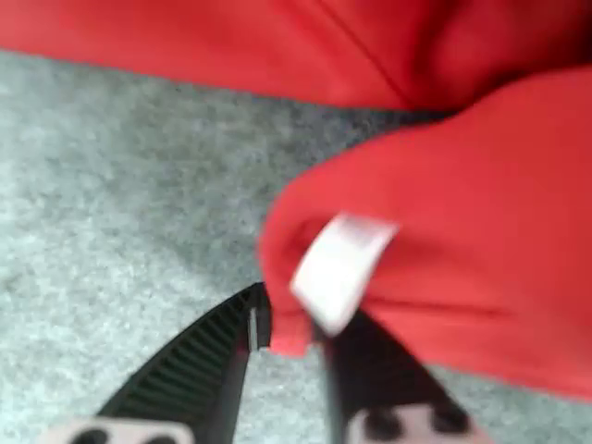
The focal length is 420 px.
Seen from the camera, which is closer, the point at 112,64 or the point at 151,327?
the point at 112,64

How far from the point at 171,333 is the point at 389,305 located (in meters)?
0.065

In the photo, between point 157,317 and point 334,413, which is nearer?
point 334,413

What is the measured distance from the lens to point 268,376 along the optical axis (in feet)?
0.442

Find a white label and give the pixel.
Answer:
(340, 269)

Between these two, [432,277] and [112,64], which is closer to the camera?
[112,64]

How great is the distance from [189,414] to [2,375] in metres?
0.085

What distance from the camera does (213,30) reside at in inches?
3.52

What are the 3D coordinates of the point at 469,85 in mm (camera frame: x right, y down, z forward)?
(41, -32, 97)

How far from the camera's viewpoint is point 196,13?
0.088 metres

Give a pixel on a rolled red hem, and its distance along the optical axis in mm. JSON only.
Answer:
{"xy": [286, 339], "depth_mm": 113}

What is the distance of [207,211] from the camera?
108 millimetres

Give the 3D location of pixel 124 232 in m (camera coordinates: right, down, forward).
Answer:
(-0.045, 0.002, 0.110)

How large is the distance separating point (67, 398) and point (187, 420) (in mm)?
77

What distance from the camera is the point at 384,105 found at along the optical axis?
0.099 m

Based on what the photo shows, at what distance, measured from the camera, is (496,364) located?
131 mm

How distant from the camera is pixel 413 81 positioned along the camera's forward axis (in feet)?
0.316

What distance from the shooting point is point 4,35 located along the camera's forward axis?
0.089 m
